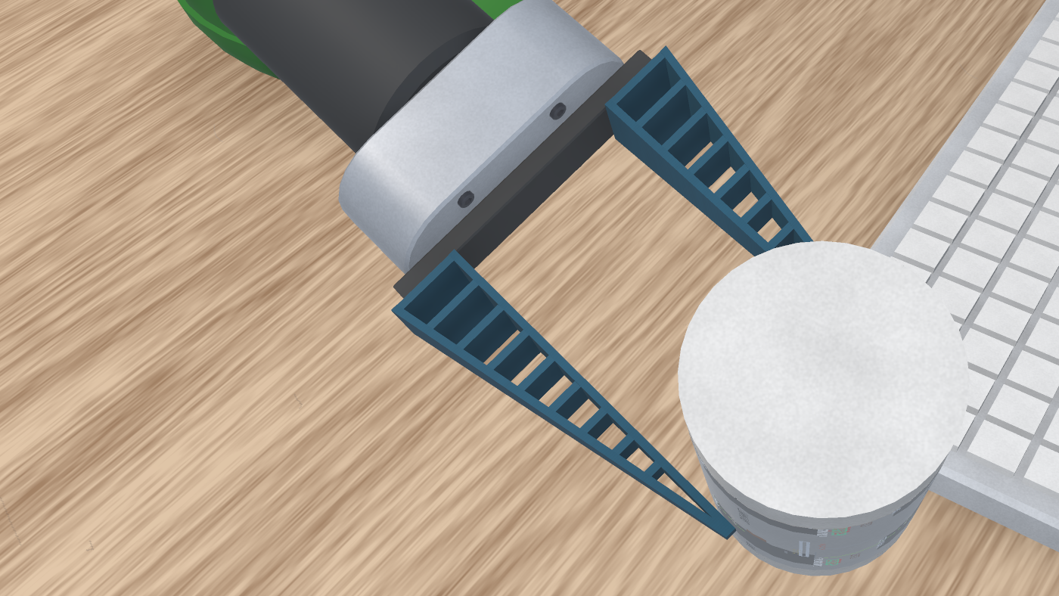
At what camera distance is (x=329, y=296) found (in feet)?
1.68

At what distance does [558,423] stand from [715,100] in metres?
0.29

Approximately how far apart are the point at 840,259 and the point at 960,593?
195 millimetres

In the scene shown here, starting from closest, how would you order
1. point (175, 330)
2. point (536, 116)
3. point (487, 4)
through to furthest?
1. point (536, 116)
2. point (175, 330)
3. point (487, 4)

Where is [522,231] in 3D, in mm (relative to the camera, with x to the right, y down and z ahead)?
(-3, -26, 539)

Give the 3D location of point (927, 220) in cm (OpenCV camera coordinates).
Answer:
(15.3, -3.0, 52.1)

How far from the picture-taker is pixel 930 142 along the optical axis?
0.58 metres

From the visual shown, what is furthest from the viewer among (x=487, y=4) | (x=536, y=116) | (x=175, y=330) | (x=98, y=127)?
(x=487, y=4)

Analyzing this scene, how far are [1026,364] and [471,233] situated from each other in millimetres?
220

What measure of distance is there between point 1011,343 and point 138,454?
1.003 ft

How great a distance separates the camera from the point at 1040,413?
454 mm

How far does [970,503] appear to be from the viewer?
1.450 ft

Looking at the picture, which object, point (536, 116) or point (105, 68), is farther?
point (105, 68)

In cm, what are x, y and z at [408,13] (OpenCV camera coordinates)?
(-3.3, -7.7, 36.7)

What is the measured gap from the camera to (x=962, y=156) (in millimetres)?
549

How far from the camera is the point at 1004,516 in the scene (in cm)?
43.7

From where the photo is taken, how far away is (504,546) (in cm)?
43.4

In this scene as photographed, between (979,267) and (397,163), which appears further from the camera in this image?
(979,267)

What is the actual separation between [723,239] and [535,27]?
0.20 metres

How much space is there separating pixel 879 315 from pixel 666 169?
110mm

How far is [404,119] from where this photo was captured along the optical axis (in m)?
0.36

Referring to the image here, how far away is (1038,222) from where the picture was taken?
52.1 centimetres
